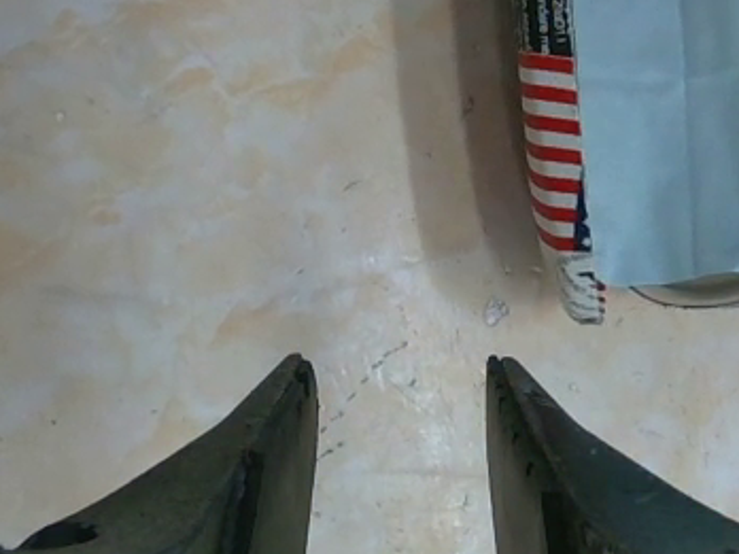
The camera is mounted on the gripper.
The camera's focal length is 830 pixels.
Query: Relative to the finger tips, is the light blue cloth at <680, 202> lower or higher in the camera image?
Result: higher
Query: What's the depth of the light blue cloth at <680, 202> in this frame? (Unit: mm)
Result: ~267 mm
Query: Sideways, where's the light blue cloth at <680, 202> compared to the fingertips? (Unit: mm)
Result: right 89 mm
